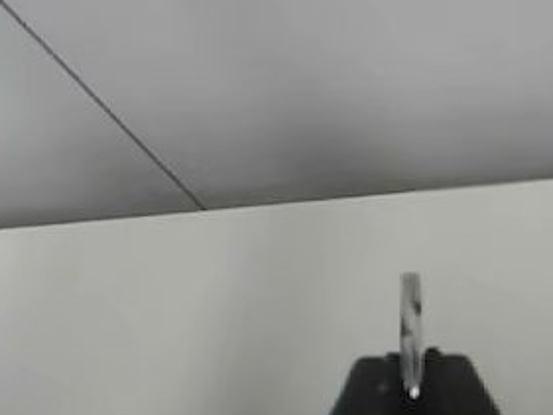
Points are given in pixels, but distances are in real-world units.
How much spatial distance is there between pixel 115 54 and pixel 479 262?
0.607 ft

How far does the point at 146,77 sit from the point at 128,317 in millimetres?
107

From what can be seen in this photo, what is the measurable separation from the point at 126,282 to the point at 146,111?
81 mm

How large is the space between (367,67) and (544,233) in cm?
10.3

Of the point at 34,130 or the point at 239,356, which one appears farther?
the point at 34,130

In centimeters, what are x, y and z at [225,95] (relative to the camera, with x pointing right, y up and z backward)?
(-2.2, 5.0, -44.2)

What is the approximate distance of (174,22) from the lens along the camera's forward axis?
40.7 centimetres

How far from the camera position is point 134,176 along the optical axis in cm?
52.3

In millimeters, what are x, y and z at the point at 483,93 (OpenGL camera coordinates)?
(86, 48, -395)

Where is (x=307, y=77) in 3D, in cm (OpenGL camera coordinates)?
(1.4, 5.6, -41.6)

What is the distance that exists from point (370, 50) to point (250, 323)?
0.401 feet

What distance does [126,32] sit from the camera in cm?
41.9

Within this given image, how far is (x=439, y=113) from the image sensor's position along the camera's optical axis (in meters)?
0.414

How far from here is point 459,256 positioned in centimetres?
36.7

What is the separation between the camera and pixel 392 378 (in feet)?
0.354

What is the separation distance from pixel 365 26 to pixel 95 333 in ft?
0.596

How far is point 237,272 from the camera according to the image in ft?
1.380

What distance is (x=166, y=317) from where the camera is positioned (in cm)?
42.7

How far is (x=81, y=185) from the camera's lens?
0.545 metres
